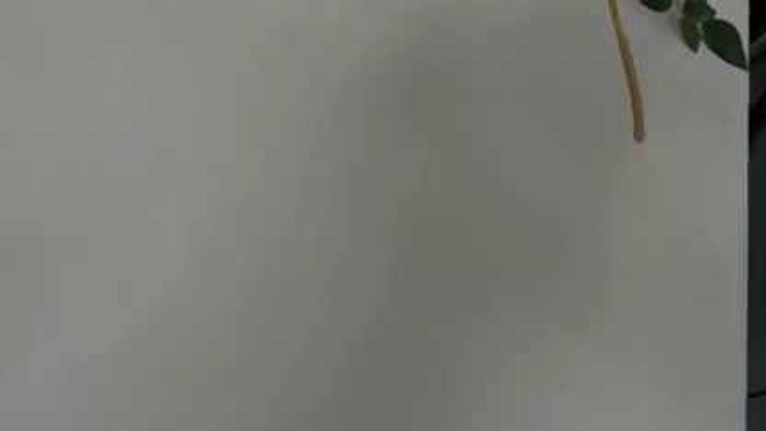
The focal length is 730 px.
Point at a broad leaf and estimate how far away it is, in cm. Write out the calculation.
Position in the image: (726, 41)
Edge pixels: (705, 21), (747, 63)
Size in the image = sqrt((747 - 705)^2 + (63 - 21)^2) = 59 px
Physical size ≈ 6.8 cm
Depth = focal length * physical size / size in the image = 730 * 6.8 / 59 = 84.1 cm
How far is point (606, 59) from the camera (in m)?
0.685
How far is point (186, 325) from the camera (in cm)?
35.1
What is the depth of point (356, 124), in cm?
48.0
